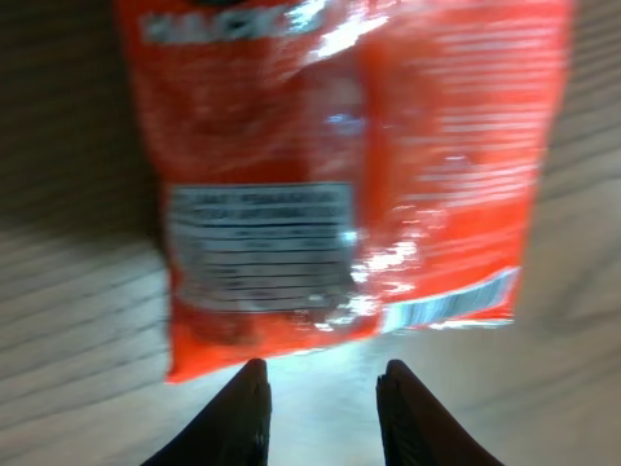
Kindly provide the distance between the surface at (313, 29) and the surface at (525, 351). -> 16.0cm
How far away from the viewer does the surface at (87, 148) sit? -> 10.6cm
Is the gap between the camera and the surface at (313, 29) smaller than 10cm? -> Yes
